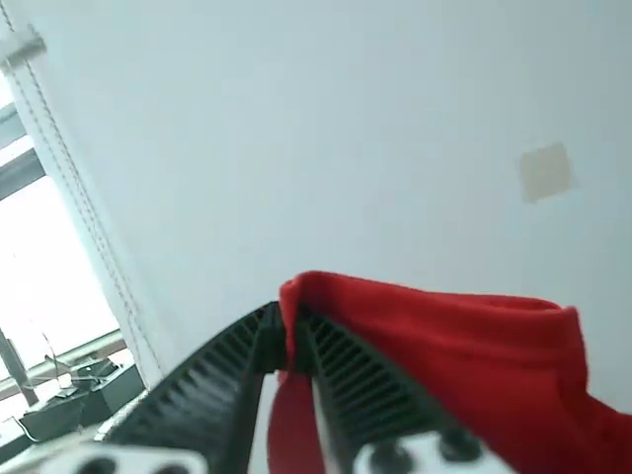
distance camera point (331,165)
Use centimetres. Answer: approximately 58.5 centimetres
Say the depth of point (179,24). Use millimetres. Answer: approximately 558 millimetres
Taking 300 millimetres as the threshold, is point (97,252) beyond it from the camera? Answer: yes
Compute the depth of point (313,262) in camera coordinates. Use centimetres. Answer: approximately 61.4 centimetres
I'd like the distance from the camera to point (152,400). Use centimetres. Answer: approximately 9.1 centimetres
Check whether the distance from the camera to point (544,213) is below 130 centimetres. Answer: yes
